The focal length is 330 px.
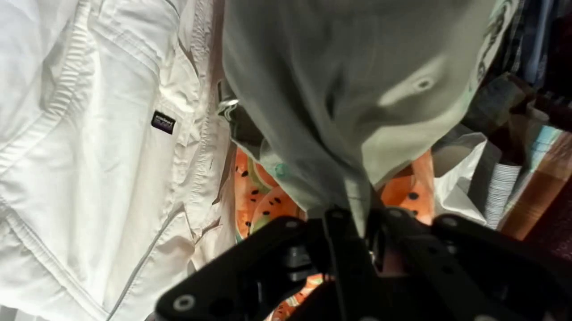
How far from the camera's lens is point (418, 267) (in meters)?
0.091

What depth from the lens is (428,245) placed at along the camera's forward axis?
0.099m

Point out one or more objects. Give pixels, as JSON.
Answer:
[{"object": "cap", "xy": [353, 76]}]

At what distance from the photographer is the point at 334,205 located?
0.456 ft

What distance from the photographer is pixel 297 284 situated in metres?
0.123

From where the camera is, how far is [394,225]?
4.68 inches

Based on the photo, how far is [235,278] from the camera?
9.2 centimetres

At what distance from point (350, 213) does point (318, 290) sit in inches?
1.79

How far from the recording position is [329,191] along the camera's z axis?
140 millimetres

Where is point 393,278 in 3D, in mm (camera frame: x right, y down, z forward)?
(31, 34, 95)

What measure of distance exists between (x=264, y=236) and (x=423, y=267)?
51 mm

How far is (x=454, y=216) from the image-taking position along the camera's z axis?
0.121 m

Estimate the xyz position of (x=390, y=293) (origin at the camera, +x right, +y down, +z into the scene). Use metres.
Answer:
(0.028, 0.035, 0.088)
